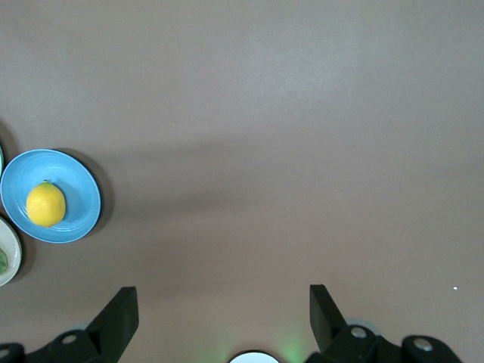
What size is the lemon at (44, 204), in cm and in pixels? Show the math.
Real size ~ 8.0 cm
Edge pixels: (33, 187), (57, 223)
Size in pixels = sqrt((57 - 33)**2 + (223 - 187)**2) = 43 px
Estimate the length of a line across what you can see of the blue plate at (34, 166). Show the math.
Real size ~ 19.8 cm
Edge pixels: (13, 158), (87, 232)
Size in pixels = sqrt((87 - 13)**2 + (232 - 158)**2) = 105 px
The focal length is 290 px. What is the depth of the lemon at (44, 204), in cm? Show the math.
Depth = focal length * real size / size in pixels = 290 * 8.0 / 43 = 54.0 cm
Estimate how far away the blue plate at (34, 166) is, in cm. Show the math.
Depth = focal length * real size / size in pixels = 290 * 19.8 / 105 = 54.7 cm
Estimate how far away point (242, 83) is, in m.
0.550
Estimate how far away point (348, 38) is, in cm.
53.0
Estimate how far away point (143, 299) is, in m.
0.670
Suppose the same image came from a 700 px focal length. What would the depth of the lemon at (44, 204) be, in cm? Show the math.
Depth = focal length * real size / size in pixels = 700 * 8.0 / 43 = 130.2 cm
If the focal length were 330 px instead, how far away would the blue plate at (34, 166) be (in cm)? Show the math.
Depth = focal length * real size / size in pixels = 330 * 19.8 / 105 = 62.2 cm
